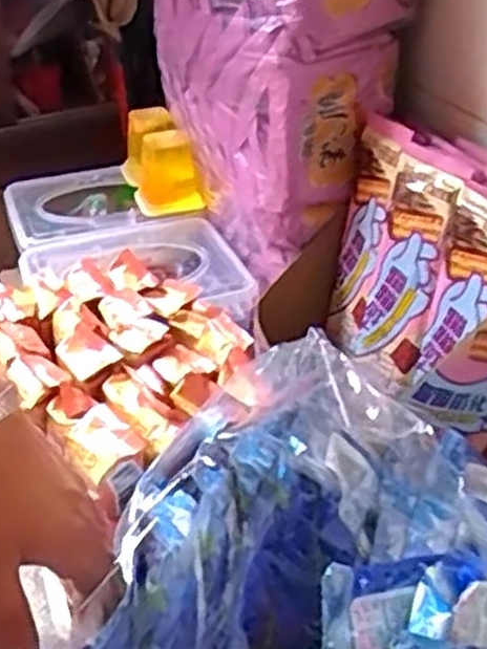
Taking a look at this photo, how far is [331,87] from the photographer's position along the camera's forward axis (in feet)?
2.117

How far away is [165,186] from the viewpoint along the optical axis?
884 millimetres

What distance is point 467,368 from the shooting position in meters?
0.576

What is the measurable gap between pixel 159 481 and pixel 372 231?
0.296 m

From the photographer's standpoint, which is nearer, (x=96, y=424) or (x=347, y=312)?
(x=96, y=424)

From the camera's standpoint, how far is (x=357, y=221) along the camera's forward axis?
0.687 meters

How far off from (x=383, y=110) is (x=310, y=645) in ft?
1.400

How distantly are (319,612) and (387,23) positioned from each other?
0.440m

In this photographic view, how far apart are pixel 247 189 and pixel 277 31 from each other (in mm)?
146

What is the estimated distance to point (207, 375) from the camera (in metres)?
0.546

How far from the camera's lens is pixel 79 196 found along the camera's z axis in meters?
0.961

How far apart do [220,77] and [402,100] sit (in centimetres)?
15.4

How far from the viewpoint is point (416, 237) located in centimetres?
61.9

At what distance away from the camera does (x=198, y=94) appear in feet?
2.553

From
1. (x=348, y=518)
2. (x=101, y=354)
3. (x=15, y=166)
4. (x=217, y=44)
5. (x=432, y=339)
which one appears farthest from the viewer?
(x=15, y=166)

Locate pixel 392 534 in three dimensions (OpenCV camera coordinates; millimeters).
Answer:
(83, 117, 499)

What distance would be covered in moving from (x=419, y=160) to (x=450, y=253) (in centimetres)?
7.3

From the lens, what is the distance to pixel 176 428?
48.8 cm

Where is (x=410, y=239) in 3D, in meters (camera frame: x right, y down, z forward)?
(0.122, -0.063, 0.623)

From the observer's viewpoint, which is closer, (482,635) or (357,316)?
(482,635)

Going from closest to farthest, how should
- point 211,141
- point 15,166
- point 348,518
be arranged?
point 348,518, point 211,141, point 15,166

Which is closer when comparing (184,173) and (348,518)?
(348,518)

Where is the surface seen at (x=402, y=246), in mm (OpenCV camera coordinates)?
(117, -58, 632)
